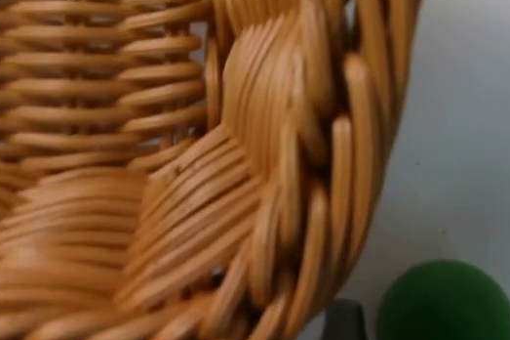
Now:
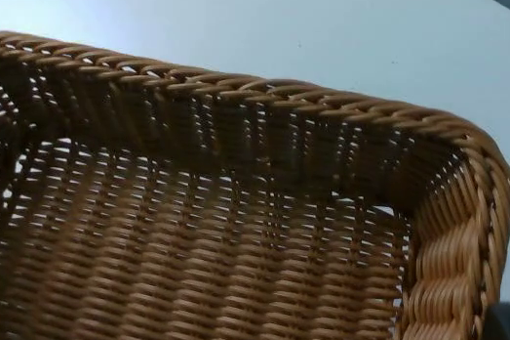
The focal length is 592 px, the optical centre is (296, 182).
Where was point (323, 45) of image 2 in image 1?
out of view
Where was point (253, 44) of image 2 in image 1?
out of view
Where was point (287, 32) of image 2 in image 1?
out of view
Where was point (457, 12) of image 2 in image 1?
out of view
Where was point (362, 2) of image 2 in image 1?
out of view
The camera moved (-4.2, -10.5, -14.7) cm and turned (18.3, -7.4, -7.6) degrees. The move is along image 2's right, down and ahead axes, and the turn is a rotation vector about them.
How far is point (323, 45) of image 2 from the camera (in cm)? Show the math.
In image 1: out of view, so can't triangulate
Estimated depth ≈ 47.0 cm
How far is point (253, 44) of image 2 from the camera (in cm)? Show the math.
In image 1: out of view, so can't triangulate
Estimated depth ≈ 47.4 cm
